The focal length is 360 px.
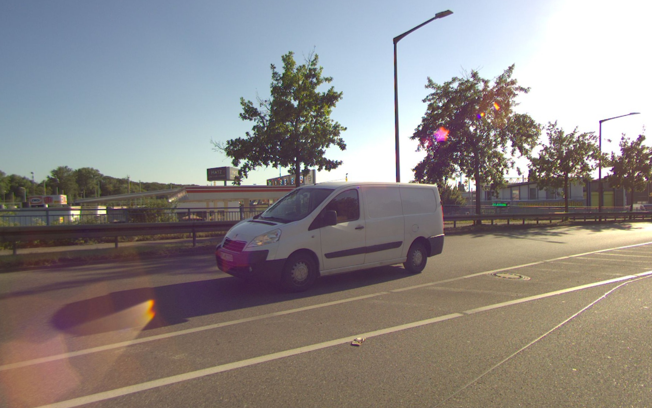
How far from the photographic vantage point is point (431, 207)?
8351mm

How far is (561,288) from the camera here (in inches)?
263

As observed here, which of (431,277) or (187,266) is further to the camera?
(187,266)

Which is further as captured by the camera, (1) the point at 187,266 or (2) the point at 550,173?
(2) the point at 550,173

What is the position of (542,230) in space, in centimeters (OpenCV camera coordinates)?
(1132, 136, 1905)

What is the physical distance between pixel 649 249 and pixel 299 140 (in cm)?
1274

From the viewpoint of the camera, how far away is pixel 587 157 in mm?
27869

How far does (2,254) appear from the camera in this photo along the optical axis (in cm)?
861

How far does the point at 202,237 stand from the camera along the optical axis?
13261mm

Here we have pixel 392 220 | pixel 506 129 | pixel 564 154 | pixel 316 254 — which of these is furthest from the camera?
pixel 564 154

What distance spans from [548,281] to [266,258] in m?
5.48

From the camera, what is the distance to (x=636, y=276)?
315 inches

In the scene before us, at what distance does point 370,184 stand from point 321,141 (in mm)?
8243

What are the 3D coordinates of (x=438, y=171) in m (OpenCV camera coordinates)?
(6.19, -1.74, 20.03)

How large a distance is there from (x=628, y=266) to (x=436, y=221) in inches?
202

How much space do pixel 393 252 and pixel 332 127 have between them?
25.0ft

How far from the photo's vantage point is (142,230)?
30.3 ft

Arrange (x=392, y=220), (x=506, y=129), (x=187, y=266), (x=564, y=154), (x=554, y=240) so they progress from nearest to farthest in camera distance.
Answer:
1. (x=392, y=220)
2. (x=187, y=266)
3. (x=554, y=240)
4. (x=506, y=129)
5. (x=564, y=154)

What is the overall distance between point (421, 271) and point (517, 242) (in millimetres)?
7607

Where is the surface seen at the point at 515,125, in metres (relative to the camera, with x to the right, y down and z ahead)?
(10.88, -4.34, 20.90)

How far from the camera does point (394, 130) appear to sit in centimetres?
1618

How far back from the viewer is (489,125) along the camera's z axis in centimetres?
2163

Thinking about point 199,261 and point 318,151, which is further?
point 318,151
